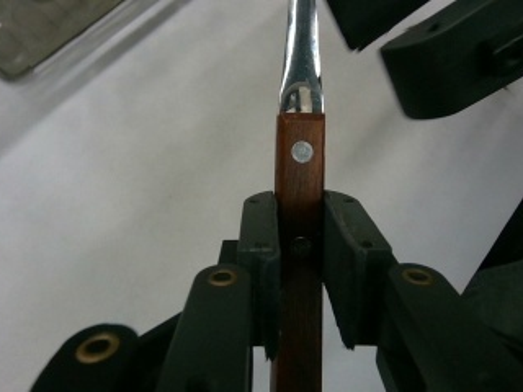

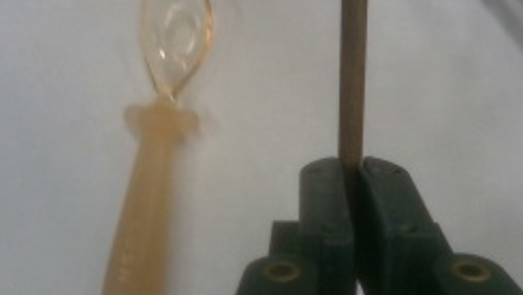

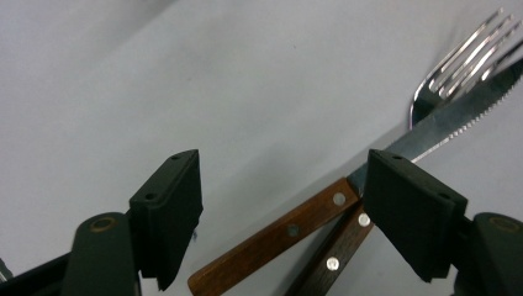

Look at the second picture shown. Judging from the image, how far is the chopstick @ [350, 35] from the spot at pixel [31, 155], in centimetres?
14.8
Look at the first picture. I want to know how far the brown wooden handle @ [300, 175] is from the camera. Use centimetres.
9.0
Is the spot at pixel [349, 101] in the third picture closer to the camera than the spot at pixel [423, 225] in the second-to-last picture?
No
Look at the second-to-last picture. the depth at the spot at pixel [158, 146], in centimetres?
17.1
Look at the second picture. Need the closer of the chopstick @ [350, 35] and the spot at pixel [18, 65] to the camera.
chopstick @ [350, 35]
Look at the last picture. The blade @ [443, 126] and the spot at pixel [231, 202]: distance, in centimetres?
11.4
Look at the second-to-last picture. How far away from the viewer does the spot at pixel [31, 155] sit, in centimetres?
18.6
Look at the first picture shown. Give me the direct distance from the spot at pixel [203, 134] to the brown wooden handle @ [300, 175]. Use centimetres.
11.1
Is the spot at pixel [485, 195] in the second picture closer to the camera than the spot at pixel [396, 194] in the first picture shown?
Yes
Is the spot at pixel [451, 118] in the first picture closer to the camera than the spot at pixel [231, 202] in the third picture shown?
No
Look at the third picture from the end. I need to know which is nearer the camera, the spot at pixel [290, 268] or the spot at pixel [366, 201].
spot at pixel [290, 268]
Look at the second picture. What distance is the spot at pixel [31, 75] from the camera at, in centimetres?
19.3
